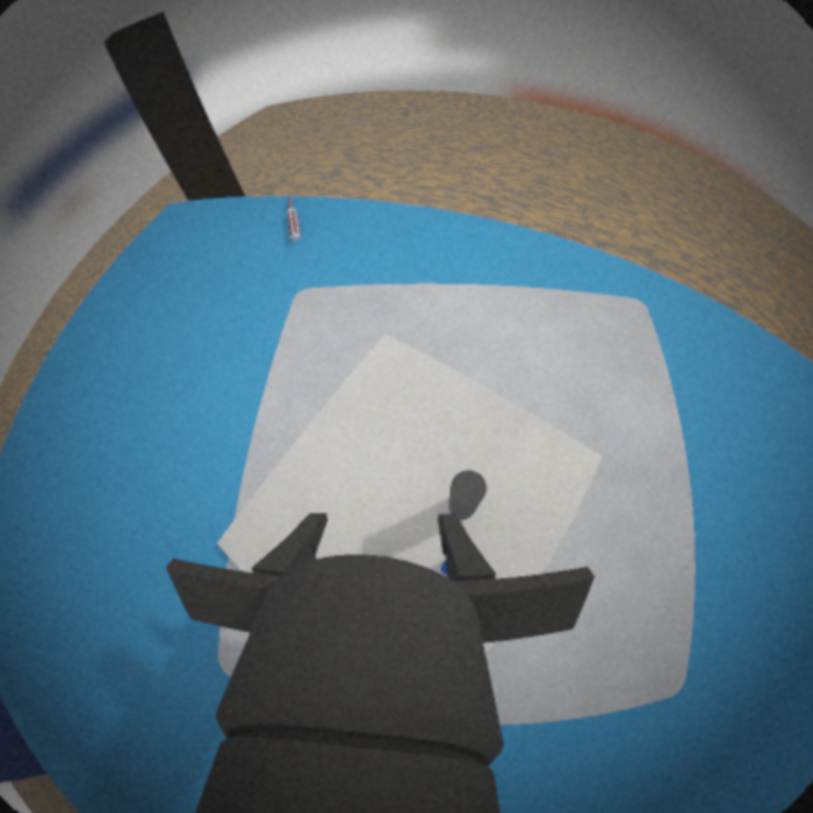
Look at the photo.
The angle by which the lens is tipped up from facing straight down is 26 deg.
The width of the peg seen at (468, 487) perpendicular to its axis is 17mm.
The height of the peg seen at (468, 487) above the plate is 58mm.
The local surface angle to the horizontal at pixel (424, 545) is 0 deg.
